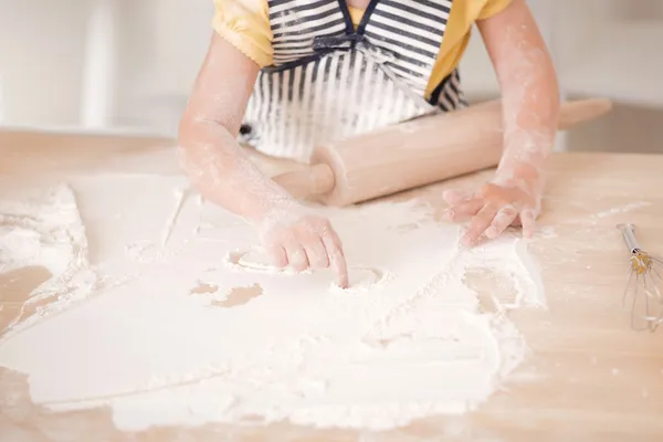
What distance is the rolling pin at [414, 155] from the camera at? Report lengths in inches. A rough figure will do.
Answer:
~56 in.
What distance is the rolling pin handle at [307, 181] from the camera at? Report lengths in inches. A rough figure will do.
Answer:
~54 in.
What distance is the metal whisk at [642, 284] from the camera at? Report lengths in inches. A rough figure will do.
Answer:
~48 in.
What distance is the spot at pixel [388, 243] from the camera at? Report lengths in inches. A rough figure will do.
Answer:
~51 in.
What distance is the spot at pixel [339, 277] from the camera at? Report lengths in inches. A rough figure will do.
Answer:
~47 in.
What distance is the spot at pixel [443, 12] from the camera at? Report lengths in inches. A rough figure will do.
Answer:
~57 in.
